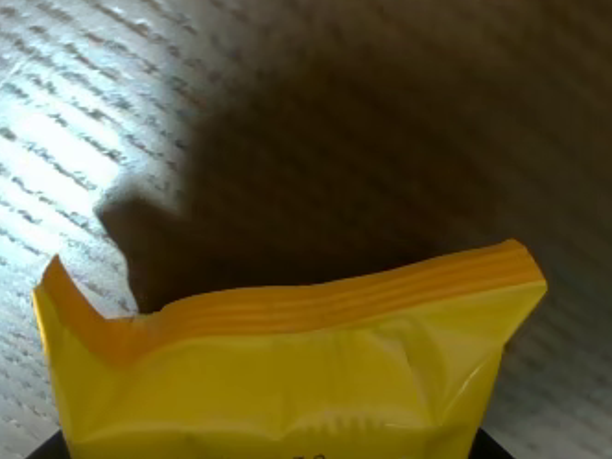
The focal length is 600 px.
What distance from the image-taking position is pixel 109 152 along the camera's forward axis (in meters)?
0.077

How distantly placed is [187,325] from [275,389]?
0.047ft

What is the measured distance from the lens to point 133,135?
7.6cm

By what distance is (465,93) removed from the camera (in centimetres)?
7.4

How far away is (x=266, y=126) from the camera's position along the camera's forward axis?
0.076 meters

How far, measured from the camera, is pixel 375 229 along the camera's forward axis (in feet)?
0.271

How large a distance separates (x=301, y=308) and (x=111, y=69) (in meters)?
0.038

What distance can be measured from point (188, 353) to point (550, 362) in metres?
0.056

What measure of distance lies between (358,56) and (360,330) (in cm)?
3.3

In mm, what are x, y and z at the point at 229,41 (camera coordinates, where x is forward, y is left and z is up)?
(71, 9, 23)

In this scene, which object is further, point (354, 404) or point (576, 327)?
point (576, 327)

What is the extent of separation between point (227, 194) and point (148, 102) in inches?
0.62

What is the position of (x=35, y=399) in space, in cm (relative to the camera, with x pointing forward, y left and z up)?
(9.6, 4.4, -2.8)

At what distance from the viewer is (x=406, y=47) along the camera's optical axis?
7.2cm

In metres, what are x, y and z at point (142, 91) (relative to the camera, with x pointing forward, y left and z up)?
(0.074, 0.021, 0.017)

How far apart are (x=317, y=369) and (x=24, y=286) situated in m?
0.047

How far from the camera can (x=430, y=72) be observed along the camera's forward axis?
7.3 cm

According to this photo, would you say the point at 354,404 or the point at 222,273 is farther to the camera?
the point at 222,273

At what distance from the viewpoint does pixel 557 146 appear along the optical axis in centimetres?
7.8

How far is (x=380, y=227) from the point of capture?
8.2 cm
